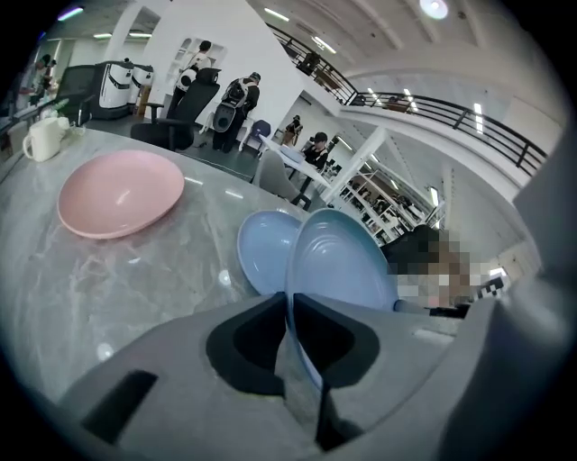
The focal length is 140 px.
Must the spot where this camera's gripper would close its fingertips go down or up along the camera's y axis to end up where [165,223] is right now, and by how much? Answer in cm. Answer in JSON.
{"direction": "up", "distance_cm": 5.8}

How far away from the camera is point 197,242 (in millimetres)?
211

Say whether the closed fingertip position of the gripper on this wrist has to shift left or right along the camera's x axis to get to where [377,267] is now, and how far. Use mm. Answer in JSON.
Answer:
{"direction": "right", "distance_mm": 128}

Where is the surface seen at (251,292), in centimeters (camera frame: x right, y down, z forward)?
(-6.2, 11.0, 20.9)

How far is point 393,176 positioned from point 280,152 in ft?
8.473

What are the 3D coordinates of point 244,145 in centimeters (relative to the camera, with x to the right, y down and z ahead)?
(-104.9, -195.2, 290.9)

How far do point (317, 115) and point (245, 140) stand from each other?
12.408 ft

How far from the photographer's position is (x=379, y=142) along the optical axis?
2.569 metres

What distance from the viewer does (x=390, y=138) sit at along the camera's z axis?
2.888 meters

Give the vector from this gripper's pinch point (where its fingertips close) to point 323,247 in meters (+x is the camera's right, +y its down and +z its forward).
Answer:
(0.034, -0.028, 0.050)

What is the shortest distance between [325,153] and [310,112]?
421.8 centimetres

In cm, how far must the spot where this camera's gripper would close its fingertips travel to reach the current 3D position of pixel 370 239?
14.8

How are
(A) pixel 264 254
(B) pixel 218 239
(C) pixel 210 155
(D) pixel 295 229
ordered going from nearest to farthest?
1. (B) pixel 218 239
2. (A) pixel 264 254
3. (D) pixel 295 229
4. (C) pixel 210 155

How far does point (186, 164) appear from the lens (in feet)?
1.062

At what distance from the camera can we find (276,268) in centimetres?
27.1

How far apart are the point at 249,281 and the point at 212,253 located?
8.0cm

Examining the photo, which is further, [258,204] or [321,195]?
[321,195]

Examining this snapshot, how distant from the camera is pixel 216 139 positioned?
7.143 feet

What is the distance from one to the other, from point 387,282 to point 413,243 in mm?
1205

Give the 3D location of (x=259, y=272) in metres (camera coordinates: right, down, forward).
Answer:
(-0.054, 0.086, 0.243)

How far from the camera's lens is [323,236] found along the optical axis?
0.539ft

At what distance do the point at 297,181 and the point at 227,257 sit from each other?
2.064 meters

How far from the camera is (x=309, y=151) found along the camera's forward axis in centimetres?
203.6

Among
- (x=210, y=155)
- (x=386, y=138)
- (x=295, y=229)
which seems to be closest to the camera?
(x=295, y=229)

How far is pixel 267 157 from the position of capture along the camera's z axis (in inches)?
26.54

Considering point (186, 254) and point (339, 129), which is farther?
point (339, 129)

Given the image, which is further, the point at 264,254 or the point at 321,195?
the point at 321,195
